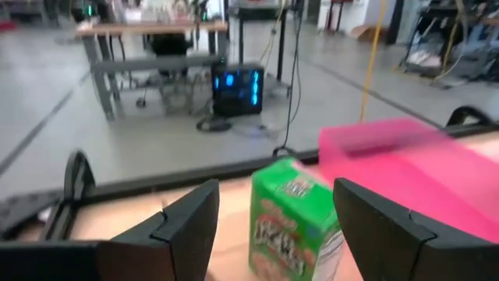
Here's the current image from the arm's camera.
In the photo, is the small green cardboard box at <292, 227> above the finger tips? Nope.
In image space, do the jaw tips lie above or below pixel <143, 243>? Above.
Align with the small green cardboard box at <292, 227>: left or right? Right.
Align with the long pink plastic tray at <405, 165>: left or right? Right.
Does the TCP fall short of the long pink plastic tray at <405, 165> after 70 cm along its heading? Nope.
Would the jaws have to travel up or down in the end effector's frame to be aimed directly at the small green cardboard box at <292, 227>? Down.
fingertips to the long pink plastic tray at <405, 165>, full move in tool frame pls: 24.9 cm to the right, 12.4 cm down, 29.0 cm forward.
